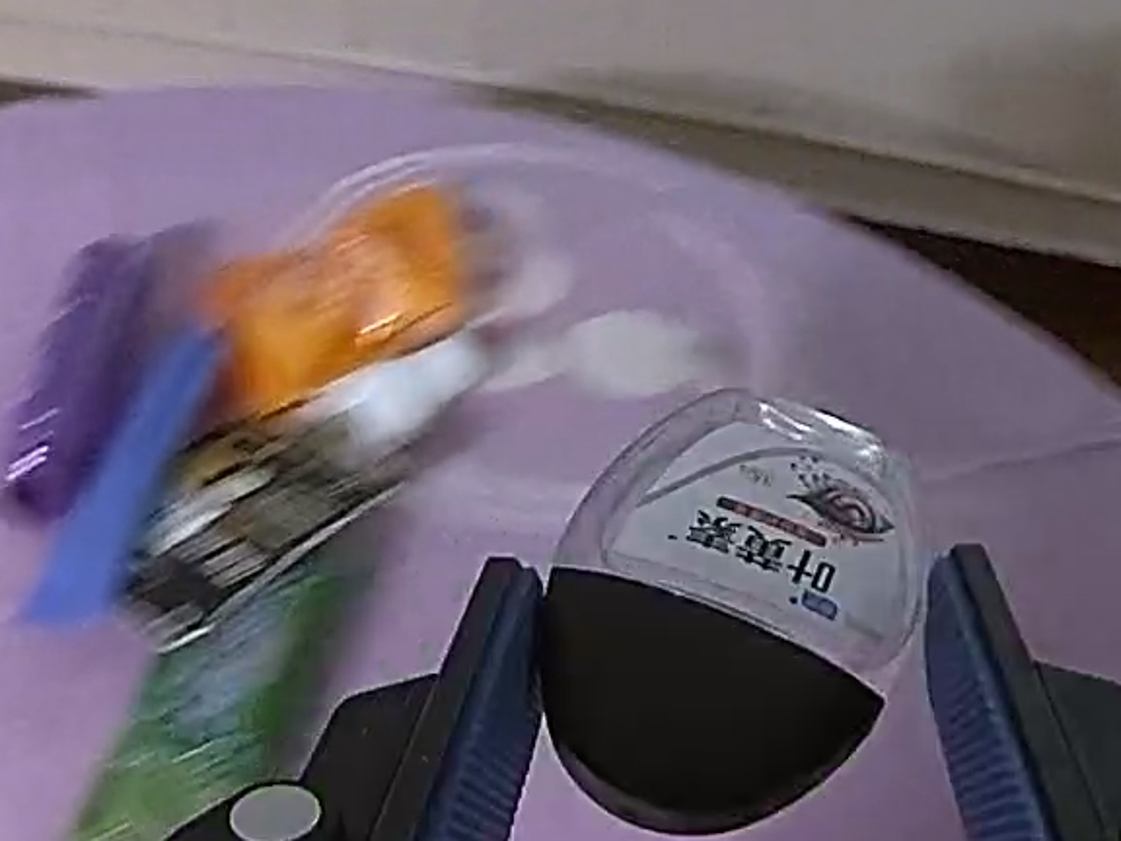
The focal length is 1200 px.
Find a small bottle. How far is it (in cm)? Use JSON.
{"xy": [746, 610], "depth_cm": 11.7}
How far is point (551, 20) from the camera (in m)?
1.09
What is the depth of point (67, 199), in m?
0.33
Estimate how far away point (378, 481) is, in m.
0.27
